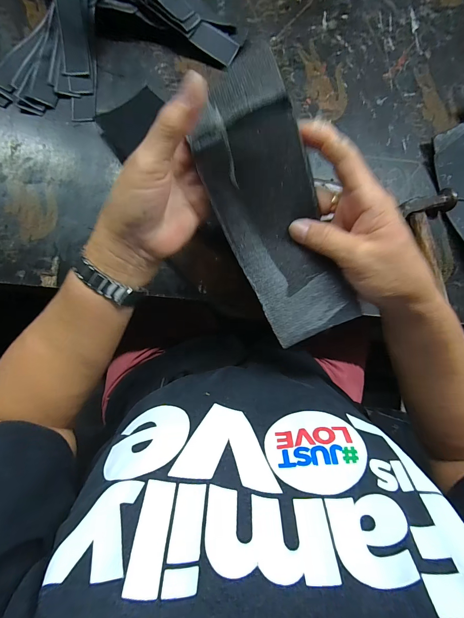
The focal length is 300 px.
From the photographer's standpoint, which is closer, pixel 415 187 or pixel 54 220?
pixel 54 220

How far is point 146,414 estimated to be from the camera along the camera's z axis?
23.5 centimetres

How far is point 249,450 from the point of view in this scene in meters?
0.211

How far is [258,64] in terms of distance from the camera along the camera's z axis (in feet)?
0.674

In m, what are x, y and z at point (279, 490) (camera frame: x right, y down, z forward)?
(0.030, 0.117, 0.191)

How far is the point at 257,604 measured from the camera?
5.35 inches

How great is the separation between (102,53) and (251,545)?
489mm

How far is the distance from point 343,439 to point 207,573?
0.124 metres

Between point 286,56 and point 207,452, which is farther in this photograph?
point 286,56

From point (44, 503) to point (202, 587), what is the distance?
12.6cm

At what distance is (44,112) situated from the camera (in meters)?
0.333

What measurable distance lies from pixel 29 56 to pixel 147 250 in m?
0.288

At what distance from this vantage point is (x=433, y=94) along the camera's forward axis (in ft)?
1.339

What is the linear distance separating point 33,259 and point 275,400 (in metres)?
0.300

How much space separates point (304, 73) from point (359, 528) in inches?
19.02

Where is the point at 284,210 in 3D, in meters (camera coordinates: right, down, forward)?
(0.043, -0.080, 0.242)

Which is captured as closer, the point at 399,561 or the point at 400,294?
the point at 399,561

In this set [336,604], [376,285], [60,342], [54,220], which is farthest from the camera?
[54,220]

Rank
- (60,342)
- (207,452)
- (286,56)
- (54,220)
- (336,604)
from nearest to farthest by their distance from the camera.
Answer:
(336,604)
(207,452)
(60,342)
(54,220)
(286,56)

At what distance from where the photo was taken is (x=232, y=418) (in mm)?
231

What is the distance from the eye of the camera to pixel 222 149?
0.694 ft

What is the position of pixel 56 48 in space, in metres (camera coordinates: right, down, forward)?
(-0.191, -0.282, 0.322)

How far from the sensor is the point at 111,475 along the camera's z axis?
0.189 metres
